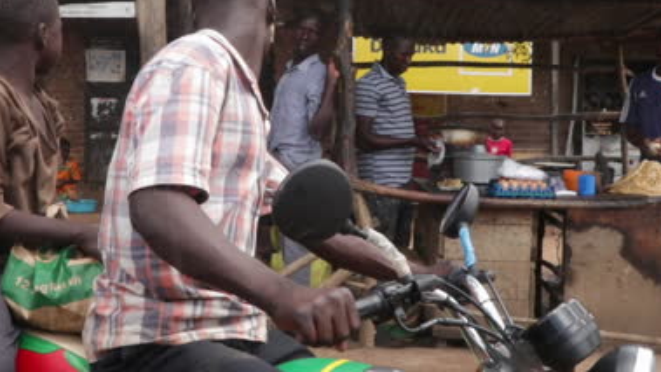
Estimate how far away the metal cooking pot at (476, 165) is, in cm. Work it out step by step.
Endpoints: (452, 160), (501, 165)
Actual size ≈ 32.4 cm
Apparent size = √((501 − 452)² + (165 − 160)²) = 49 px
Focal length ≈ 760 px
Depth = focal length × actual size / apparent size = 760 × 32.4 / 49 = 502.5 cm
